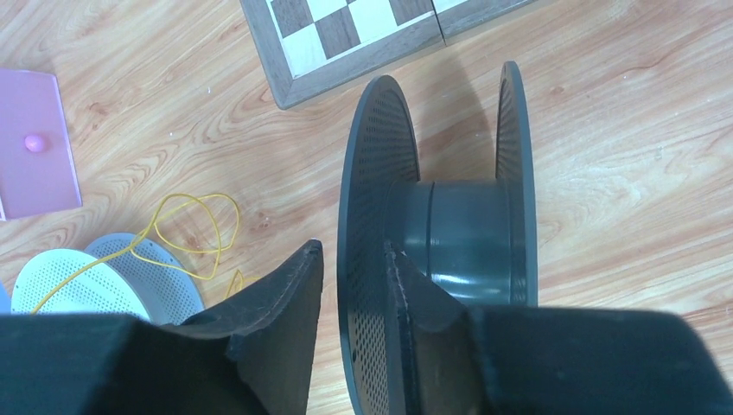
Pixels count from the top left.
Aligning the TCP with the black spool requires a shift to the right.
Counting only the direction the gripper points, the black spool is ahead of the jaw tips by 2.5 cm.
